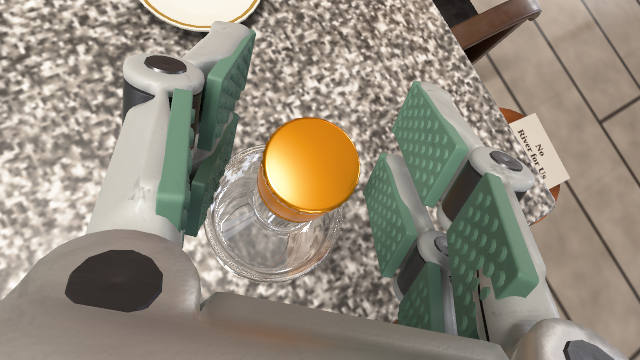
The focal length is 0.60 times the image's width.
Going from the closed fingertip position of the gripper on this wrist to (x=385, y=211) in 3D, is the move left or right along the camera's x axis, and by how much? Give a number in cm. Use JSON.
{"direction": "right", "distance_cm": 2.4}

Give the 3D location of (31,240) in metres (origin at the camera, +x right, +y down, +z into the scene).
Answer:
(-0.253, 0.053, 0.340)

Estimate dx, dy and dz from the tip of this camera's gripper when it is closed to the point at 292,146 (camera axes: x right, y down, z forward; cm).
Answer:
(-0.8, 0.1, -0.1)

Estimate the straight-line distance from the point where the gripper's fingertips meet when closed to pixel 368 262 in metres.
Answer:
0.299

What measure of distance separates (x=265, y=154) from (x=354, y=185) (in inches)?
1.23

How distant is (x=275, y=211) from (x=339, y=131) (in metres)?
0.038

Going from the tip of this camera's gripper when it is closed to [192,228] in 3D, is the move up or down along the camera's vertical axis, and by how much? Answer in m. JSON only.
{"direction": "down", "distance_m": 0.026}

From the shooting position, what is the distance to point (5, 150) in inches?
13.83

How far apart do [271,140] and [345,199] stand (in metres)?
0.031

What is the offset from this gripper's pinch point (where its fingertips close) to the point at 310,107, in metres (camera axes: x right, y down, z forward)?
(-0.009, -0.068, 0.303)

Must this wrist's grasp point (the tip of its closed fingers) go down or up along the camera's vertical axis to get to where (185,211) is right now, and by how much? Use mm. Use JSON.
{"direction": "down", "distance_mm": 17}

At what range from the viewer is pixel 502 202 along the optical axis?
7.8 centimetres

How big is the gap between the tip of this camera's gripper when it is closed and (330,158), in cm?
0.7

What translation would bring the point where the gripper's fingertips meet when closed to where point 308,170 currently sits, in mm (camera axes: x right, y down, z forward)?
(-3, 9, -1)

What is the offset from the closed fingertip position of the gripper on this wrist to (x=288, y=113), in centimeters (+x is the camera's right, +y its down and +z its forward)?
(-3.3, -6.0, 29.5)

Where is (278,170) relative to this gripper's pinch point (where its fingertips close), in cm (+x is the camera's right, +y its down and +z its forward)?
(-1.2, 0.9, -0.4)

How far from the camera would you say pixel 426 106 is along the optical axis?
0.390 feet

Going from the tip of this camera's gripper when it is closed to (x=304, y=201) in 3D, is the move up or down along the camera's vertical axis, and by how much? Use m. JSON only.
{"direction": "down", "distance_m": 0.019}

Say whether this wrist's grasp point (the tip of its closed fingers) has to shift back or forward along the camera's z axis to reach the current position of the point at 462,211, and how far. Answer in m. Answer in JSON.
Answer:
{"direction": "back", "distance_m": 0.035}

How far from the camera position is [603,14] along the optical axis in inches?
74.72
